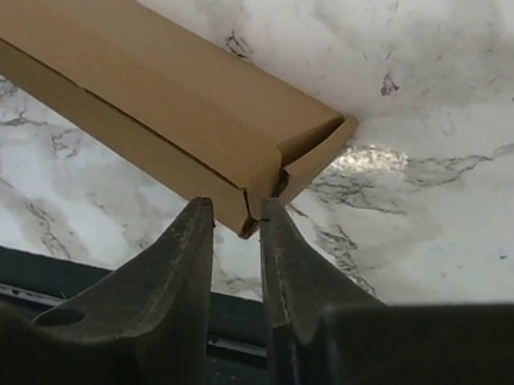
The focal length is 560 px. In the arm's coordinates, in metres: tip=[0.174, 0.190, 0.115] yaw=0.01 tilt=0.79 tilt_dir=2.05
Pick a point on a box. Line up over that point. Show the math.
Box: at (142, 92)
Spot straight below the gripper: (251, 201)
Error right in the picture ≈ -0.038 m
Error up in the picture ≈ 0.029 m
Picture right, in the arm's axes = (cos(yaw), sin(yaw)) = (cos(0.01), sin(0.01)) = (1.000, 0.010)
Picture up, in the arm's axes = (-sin(yaw), cos(yaw)) = (-0.010, 1.000)
Move = error right × picture right + error up × picture up = -0.038 × (1.000, 0.010) + 0.029 × (-0.010, 1.000) = (-0.038, 0.029) m
New position = tip + move = (0.174, 0.190) + (-0.038, 0.029) = (0.136, 0.219) m
Distance to move = √((-0.038)² + 0.029²) = 0.048 m
Lined up before the move (within 0.02 m)? 0.048 ≥ 0.02, so no
